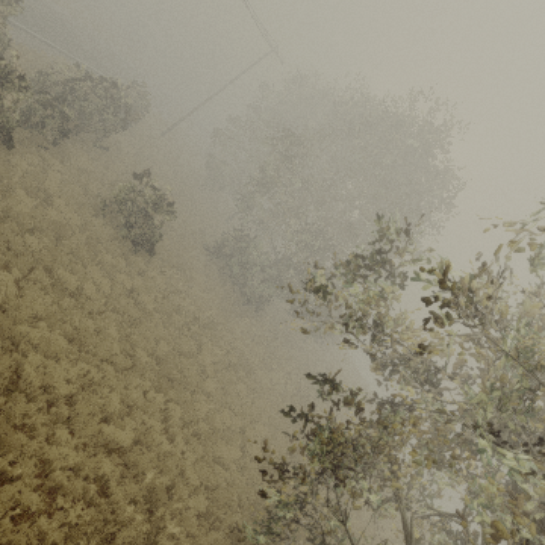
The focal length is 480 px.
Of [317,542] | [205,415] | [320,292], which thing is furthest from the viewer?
[205,415]

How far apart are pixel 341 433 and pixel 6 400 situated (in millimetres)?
6728

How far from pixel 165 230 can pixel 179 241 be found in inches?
56.1

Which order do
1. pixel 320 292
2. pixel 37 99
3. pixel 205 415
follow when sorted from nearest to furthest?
1. pixel 320 292
2. pixel 205 415
3. pixel 37 99

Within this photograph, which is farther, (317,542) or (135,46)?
(135,46)

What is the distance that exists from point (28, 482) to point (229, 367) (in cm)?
1252

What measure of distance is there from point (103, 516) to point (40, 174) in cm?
1245

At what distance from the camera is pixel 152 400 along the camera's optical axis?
12.7 m

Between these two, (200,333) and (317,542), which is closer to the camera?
(317,542)

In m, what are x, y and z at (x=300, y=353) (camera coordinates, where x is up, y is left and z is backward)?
(-5.41, -1.77, -31.05)

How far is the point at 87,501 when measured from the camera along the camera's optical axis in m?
9.07

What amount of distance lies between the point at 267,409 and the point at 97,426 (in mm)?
10084

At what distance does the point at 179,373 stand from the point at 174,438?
3217mm

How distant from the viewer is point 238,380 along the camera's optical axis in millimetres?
19489

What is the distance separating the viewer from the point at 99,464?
377 inches

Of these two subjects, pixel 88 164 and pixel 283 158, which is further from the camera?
pixel 283 158

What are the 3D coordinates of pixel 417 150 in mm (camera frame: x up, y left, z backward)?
(6039, -7442, -26857)

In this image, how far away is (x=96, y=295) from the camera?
47.4 ft

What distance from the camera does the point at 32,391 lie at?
986cm

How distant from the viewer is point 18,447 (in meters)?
8.32

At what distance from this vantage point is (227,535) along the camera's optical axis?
11.5 meters
